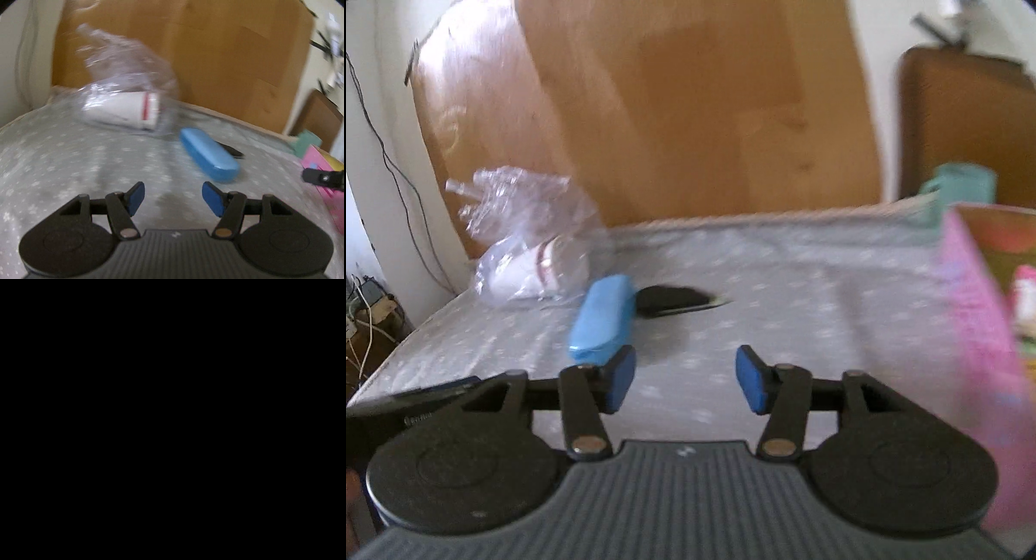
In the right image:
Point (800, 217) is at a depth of 37.0 centimeters.
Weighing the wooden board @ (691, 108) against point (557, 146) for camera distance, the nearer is the wooden board @ (691, 108).
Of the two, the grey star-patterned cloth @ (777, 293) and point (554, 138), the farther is point (554, 138).
